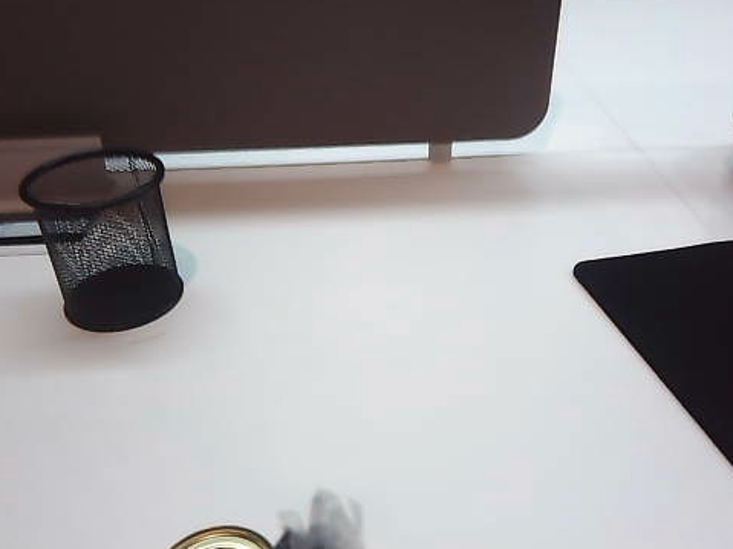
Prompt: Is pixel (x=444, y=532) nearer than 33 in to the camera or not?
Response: yes

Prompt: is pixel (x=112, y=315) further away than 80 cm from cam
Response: no

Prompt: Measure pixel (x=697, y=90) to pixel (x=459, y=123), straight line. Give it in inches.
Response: 15

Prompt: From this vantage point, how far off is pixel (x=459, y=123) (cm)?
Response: 67

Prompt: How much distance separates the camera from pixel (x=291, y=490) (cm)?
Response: 36

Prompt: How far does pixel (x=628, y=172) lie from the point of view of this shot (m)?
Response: 0.67

